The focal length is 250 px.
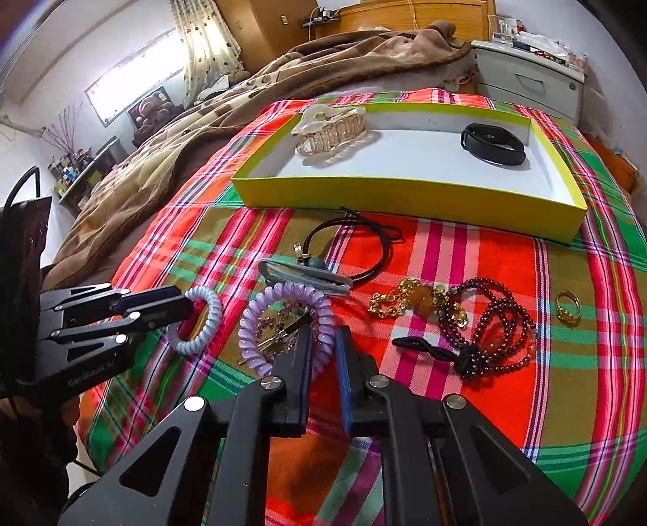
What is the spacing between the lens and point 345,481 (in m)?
0.08

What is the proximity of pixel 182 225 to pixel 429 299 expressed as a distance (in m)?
0.25

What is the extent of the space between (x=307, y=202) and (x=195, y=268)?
0.370 ft

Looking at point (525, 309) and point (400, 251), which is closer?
point (525, 309)

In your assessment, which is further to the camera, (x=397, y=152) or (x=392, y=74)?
(x=392, y=74)

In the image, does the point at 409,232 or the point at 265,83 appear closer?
the point at 409,232

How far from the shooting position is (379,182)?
145mm

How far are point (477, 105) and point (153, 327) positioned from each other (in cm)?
42.5

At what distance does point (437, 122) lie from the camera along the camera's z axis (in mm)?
213

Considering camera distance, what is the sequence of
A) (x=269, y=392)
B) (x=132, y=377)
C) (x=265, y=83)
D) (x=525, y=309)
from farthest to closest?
(x=265, y=83)
(x=132, y=377)
(x=525, y=309)
(x=269, y=392)

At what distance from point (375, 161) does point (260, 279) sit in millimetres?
145

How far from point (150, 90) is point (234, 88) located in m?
1.60

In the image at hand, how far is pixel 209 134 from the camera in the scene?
1.451 feet

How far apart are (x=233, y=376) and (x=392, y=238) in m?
0.13

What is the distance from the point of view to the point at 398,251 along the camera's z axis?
0.15 metres

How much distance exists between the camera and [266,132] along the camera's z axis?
33.6 cm

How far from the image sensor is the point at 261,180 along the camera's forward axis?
183mm

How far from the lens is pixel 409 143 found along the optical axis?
0.21 meters

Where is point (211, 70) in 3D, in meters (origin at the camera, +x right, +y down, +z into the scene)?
(-1.091, -1.986, 1.671)

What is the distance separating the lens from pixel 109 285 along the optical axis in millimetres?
152

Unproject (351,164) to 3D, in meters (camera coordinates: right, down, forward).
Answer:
(0.028, -0.099, 0.214)

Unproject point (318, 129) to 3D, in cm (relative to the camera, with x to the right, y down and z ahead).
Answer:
(-0.4, -13.6, 21.1)

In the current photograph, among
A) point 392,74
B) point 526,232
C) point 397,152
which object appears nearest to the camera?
point 526,232
